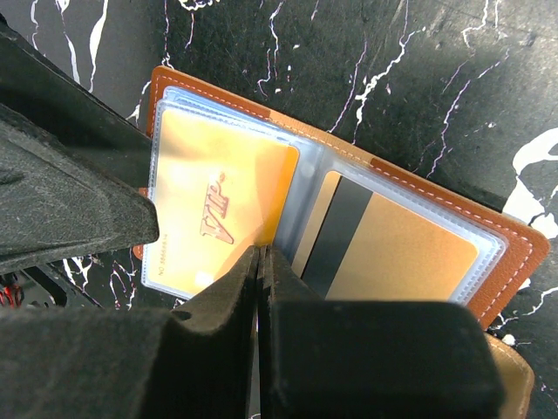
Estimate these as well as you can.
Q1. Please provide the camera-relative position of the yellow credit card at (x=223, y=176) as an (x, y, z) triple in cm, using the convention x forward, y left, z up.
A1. (14.0, 2.3, 1.5)

